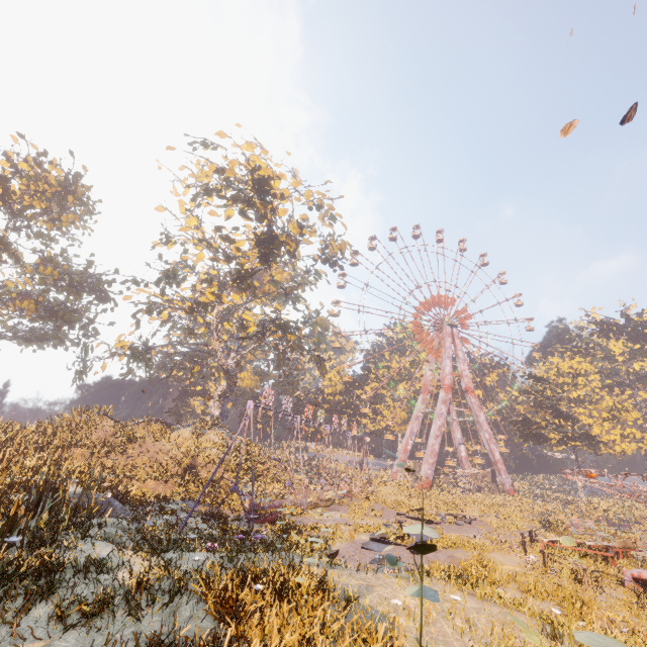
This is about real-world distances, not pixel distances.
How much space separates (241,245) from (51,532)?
24157mm

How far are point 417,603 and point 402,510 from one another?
2232 cm

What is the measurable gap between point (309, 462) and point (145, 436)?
3824 cm

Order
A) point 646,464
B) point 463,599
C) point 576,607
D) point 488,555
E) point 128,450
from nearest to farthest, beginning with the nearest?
1. point 463,599
2. point 576,607
3. point 488,555
4. point 128,450
5. point 646,464

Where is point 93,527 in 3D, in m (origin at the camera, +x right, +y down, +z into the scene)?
(-6.78, 6.00, 9.53)

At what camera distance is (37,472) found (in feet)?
57.9

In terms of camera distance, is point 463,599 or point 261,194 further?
point 261,194

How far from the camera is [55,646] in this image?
444cm

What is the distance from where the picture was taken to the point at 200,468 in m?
25.4

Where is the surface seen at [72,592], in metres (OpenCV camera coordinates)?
(-4.08, 4.38, 5.25)

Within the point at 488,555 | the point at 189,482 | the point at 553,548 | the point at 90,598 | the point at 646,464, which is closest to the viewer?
the point at 90,598

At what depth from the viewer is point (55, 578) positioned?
19.4ft

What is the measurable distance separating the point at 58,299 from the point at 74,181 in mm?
15716

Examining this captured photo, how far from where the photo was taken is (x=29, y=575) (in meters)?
5.69

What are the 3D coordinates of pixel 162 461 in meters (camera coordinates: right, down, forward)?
(-12.63, 10.81, 25.34)

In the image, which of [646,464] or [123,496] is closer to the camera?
[123,496]

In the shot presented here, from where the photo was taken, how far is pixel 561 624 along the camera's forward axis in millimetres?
7156

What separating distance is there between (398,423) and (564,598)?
49.2 meters

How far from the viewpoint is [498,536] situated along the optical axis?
19.1 meters

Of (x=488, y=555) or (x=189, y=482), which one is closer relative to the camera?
(x=488, y=555)

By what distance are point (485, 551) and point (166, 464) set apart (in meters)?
22.0

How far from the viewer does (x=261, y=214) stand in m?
27.0

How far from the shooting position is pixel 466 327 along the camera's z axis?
62.3m
